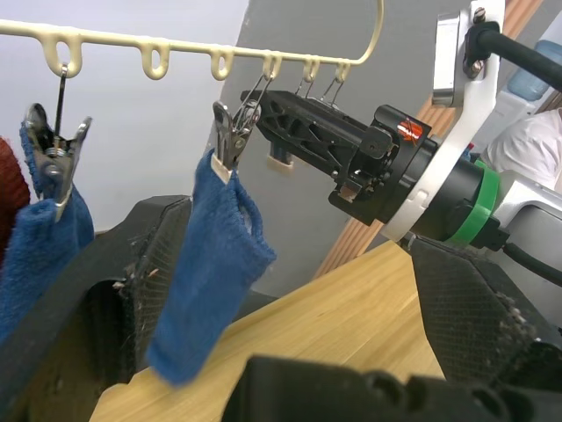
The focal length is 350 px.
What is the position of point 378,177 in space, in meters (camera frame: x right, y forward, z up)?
(0.047, 0.168, 0.016)

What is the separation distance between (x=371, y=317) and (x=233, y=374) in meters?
0.202

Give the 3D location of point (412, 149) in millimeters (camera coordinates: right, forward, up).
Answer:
(63, 164, 29)

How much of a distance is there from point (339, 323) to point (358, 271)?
0.395 feet

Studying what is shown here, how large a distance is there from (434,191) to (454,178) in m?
0.013

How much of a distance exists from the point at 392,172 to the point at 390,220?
0.026 meters

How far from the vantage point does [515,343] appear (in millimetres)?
65

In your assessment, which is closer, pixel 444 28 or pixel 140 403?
pixel 444 28

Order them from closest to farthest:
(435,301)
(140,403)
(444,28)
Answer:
(435,301)
(444,28)
(140,403)

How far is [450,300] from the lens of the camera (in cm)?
8.5

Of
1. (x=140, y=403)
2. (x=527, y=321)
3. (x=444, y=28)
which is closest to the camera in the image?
(x=527, y=321)

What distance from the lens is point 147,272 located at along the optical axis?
0.068 m

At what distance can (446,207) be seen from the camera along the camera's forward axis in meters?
0.168

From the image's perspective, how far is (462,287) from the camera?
81 mm

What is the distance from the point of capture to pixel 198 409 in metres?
0.314

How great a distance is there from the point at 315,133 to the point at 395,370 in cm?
33.7

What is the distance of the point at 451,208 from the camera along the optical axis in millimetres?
168

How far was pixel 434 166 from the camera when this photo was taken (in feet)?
0.534

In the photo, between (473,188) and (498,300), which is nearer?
(498,300)

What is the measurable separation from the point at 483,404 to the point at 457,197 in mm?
130

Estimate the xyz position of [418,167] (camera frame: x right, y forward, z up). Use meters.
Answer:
(0.066, 0.165, 0.021)

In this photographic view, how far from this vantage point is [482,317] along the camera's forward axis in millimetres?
73

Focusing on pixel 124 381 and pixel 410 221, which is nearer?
pixel 124 381
